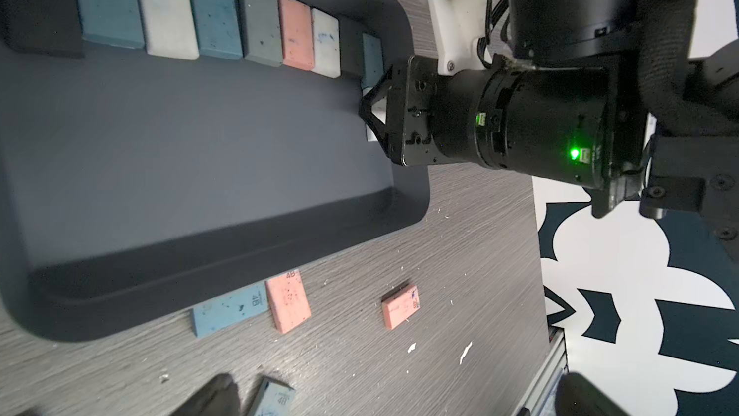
From fingertips to the dark grey storage box near column 165, row 291, what's the distance, in mm? Answer: 149 millimetres
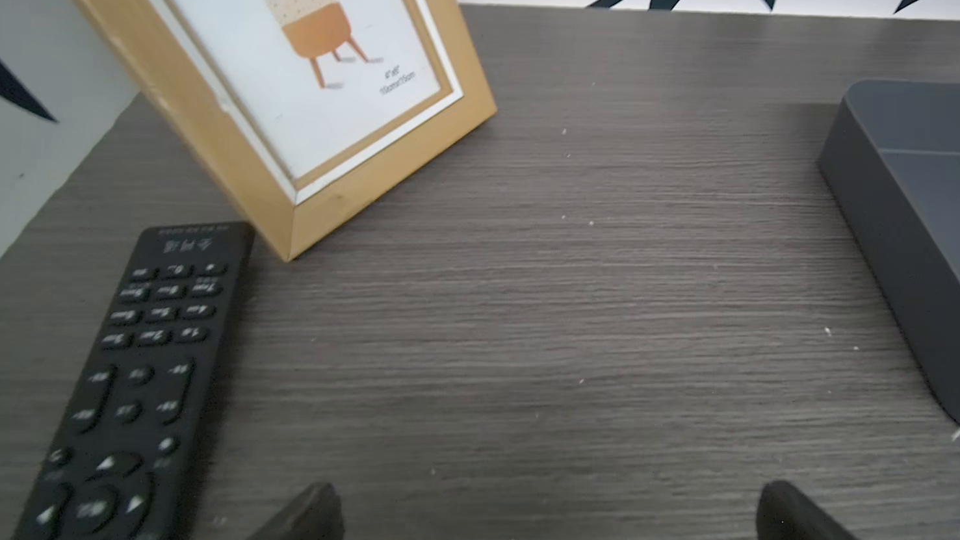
From fingertips to the remote control near column 108, row 429, what's the distance, in mm? Answer: 157 millimetres
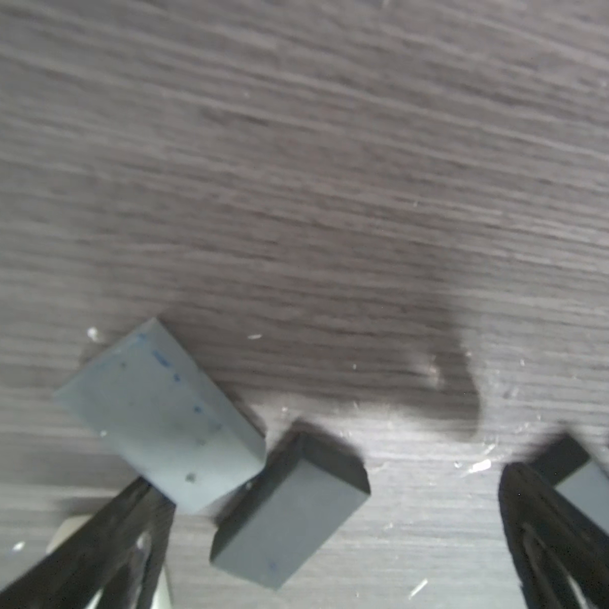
From fingertips to the dark grey eraser, what's the distance, in mm? Answer: 13 millimetres
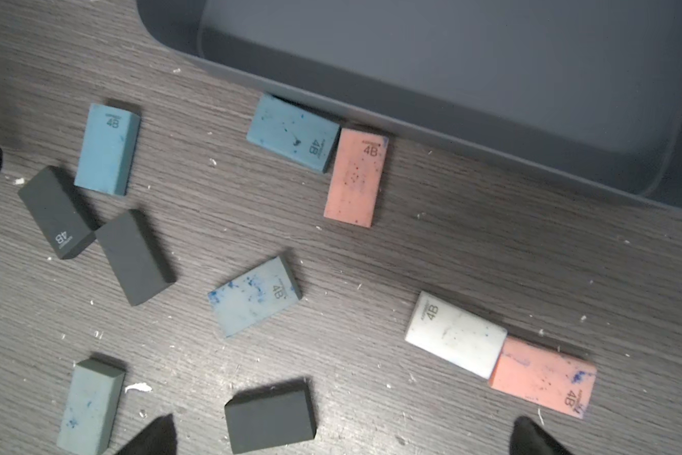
From fingertips to the black eraser, what's the distance, in mm? Answer: 101 millimetres
